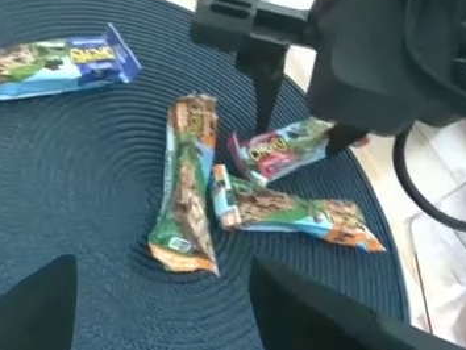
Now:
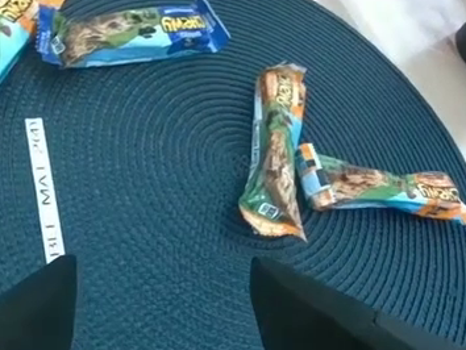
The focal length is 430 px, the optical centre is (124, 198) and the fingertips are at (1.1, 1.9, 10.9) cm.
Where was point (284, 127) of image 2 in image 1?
[194, 158]
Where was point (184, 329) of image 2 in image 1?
out of view
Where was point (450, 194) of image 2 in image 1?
[356, 221]
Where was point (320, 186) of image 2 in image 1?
[228, 206]
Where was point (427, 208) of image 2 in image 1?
[333, 234]
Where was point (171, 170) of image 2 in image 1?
[82, 207]
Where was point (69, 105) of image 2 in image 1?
out of view
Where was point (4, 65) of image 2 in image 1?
out of view
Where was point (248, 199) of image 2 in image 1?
[158, 234]
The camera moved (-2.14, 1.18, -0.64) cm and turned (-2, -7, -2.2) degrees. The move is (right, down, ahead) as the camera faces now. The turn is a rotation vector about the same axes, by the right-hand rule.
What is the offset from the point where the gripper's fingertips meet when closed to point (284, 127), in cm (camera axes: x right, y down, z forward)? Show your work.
In image 1: (194, 158)
Lens distortion: small
Without the rotation = (194, 158) rotated by (2, 7, 2.2) degrees = (252, 145)
Disparity in x = 252 - 284 = -32 px
Pixels from centre = 252 - 124 = 128 px
Depth = (focal length · move right - pixels from centre · move ahead) / disparity = (430 · (-2.14) - 128 · (-0.64)) / (-32) = (-920.2 - (-81.92)) / (-32) = -838.28 / (-32) = 26.2 cm
Right of the camera = (x - centre x) · depth / focal length = (284 - 124) · 26.2 / 430 = 9.7 cm
Down from the camera = (y - centre y) · depth / focal length = (127 - 198) · 26.2 / 430 = -4.3 cm
Offset = (right, down, depth) - fingertips = (9.7, -4.3, 26.2) - (1.1, 1.9, 10.9) = (8.6, -6.2, 15.3) cm
If I closed now, would that point be between the fingertips? no
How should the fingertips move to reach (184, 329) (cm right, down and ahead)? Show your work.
In image 1: out of view, so can't triangulate
Estimated depth ≈ 20.6 cm
Right of the camera = (x - centre x) · depth / focal length = (184 - 124) · 20.6 / 430 = 2.9 cm
Down from the camera = (y - centre y) · depth / focal length = (329 - 198) · 20.6 / 430 = 6.3 cm
Offset = (right, down, depth) - fingertips = (2.9, 6.3, 20.6) - (1.1, 1.9, 10.9) = (1.8, 4.4, 9.7) cm
If I closed now, would that point be between the fingertips? no
